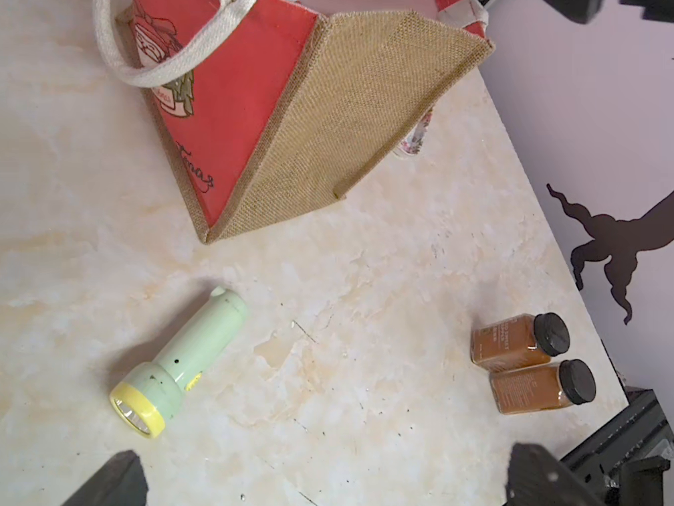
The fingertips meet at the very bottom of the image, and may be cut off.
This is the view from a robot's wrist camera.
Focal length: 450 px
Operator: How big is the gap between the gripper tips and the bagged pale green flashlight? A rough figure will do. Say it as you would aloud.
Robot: Twenty-six centimetres
